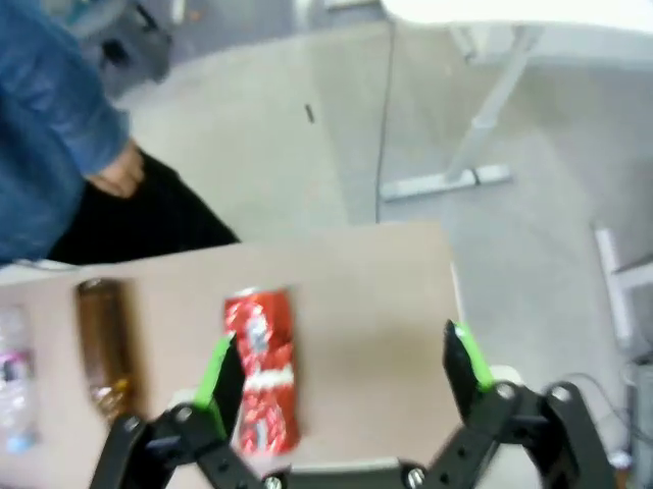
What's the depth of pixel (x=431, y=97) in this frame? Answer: roughly 1367 mm
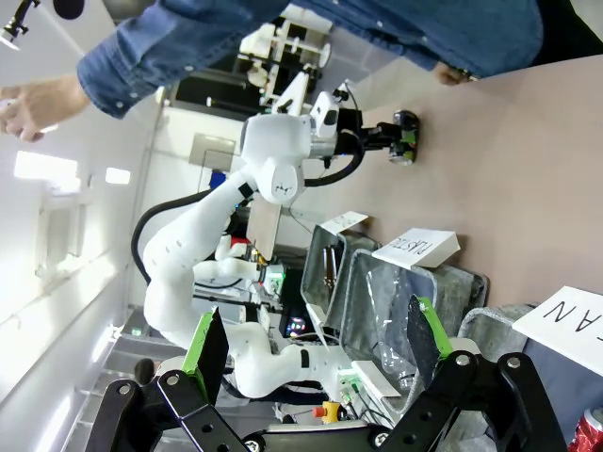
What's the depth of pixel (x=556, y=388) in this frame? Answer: roughly 284 mm
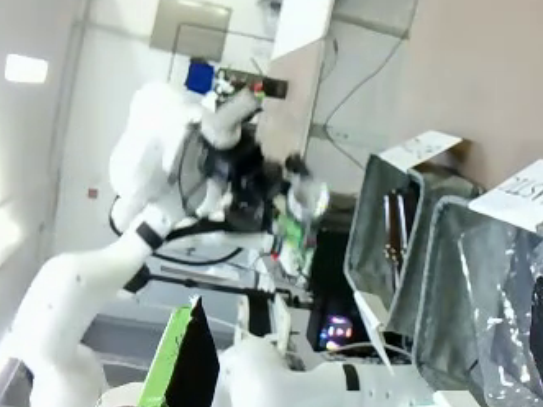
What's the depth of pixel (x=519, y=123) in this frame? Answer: roughly 674 mm
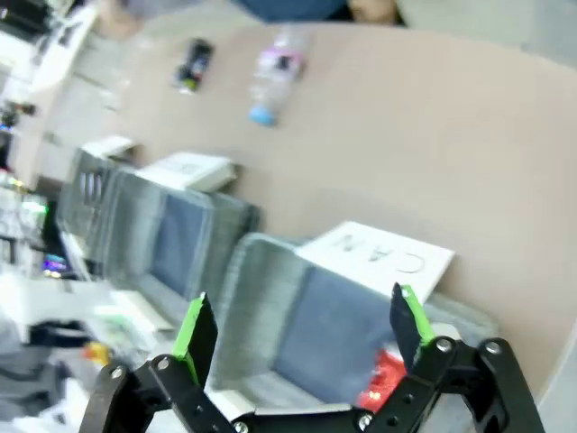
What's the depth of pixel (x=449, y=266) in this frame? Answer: roughly 328 mm
